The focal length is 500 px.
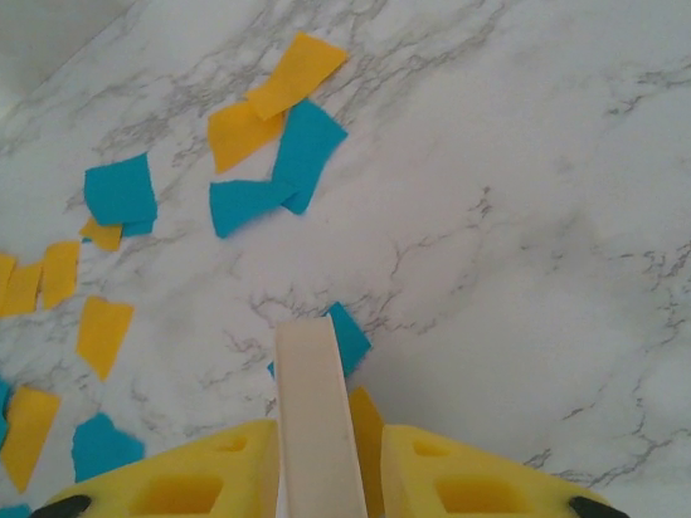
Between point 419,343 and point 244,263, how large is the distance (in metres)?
0.121

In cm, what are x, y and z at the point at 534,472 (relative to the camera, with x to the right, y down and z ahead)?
(2.7, 3.1, 7.2)

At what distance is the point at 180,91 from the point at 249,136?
9.2 cm

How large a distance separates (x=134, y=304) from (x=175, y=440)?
0.099 meters

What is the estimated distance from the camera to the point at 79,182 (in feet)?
1.310

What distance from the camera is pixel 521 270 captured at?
23.1cm

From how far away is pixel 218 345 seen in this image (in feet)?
0.961

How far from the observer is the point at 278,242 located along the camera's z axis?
29.5cm

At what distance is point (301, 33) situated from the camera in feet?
1.107

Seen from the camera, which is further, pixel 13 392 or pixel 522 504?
pixel 13 392

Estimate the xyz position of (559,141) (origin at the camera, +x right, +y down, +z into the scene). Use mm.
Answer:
(103, -57, 241)

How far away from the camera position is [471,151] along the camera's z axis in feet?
0.850

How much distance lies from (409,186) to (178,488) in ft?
0.717

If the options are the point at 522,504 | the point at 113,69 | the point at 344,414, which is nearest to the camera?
the point at 522,504

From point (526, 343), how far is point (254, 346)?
14.5 cm

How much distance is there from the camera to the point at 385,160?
280mm

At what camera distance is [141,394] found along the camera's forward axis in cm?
30.8

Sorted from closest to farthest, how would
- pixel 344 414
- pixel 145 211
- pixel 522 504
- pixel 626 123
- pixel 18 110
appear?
pixel 522 504 < pixel 344 414 < pixel 626 123 < pixel 145 211 < pixel 18 110

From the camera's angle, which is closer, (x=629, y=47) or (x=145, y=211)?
(x=629, y=47)

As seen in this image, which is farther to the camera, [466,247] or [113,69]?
[113,69]

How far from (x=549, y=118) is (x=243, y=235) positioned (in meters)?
0.184

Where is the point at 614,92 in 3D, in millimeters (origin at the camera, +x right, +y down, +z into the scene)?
(127, -79, 236)

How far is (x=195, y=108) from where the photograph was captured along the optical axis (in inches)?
14.29
